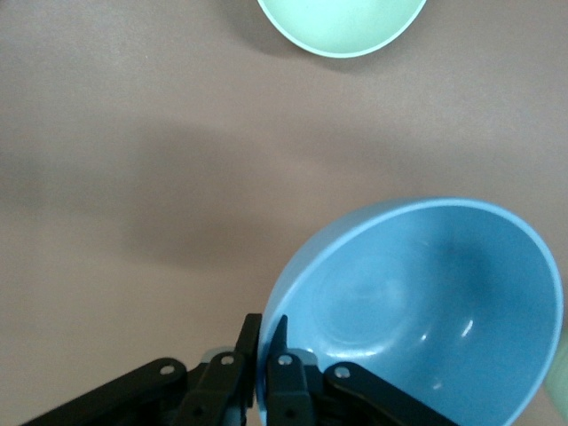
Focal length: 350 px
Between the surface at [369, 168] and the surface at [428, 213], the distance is 7 inches.
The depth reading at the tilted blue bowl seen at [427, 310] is 8 inches.
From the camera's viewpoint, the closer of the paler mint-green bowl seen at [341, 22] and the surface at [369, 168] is the paler mint-green bowl seen at [341, 22].
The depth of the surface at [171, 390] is 4 inches.
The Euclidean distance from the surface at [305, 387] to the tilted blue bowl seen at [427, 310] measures 5 inches.
